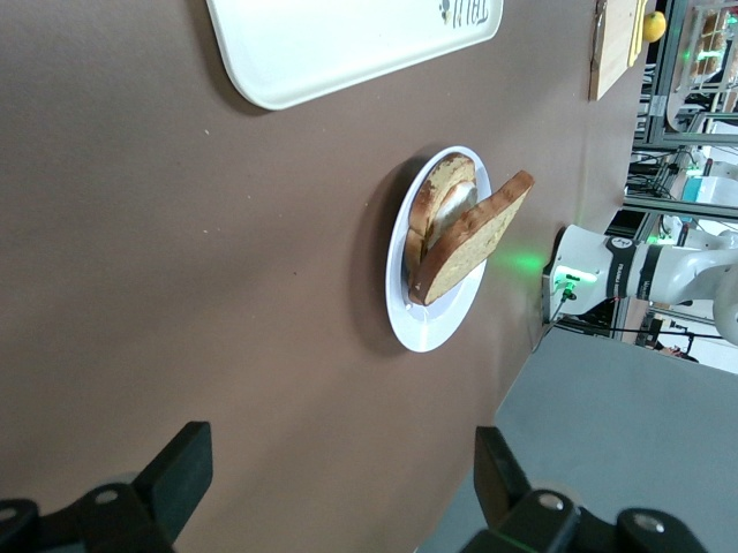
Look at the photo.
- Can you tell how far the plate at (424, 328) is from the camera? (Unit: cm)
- 48.9 cm
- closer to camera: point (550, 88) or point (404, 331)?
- point (404, 331)
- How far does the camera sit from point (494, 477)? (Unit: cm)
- 12.3 cm
